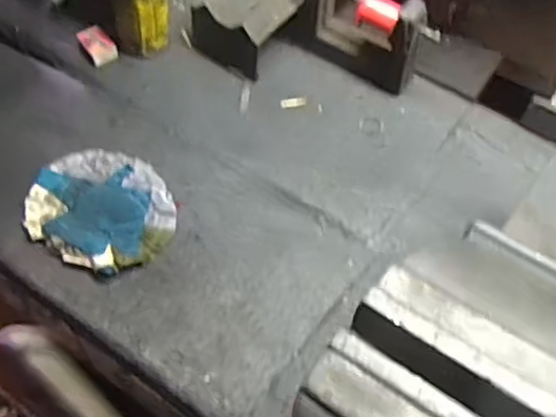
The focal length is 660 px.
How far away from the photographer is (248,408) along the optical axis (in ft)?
2.262

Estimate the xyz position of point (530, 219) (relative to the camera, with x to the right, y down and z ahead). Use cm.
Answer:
(24.1, 1.2, 66.6)

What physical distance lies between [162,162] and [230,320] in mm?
244

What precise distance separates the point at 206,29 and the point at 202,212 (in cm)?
29.7

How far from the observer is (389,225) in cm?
86.0

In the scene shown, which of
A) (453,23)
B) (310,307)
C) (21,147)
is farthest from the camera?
(453,23)

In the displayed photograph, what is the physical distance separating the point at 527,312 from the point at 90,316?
1.532 ft

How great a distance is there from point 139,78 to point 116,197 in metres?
0.213

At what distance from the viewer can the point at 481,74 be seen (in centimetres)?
124.0

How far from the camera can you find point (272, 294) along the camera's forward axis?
776mm

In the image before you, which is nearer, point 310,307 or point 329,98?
point 310,307

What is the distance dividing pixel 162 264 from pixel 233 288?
92 mm

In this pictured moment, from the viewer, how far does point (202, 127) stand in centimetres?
91.0

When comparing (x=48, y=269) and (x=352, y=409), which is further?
(x=48, y=269)

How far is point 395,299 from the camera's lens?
46.5 centimetres

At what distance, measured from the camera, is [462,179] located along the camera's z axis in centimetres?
90.7

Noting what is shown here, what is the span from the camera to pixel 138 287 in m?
0.769

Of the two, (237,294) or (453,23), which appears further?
(453,23)

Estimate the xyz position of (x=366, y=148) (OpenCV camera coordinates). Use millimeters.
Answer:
(117, -79, 923)

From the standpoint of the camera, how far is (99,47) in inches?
38.55

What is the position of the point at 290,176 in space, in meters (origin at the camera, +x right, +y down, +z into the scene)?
(0.014, -0.040, 0.889)

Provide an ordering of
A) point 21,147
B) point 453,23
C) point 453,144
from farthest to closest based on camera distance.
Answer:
point 453,23 → point 21,147 → point 453,144

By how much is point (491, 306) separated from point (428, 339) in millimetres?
63
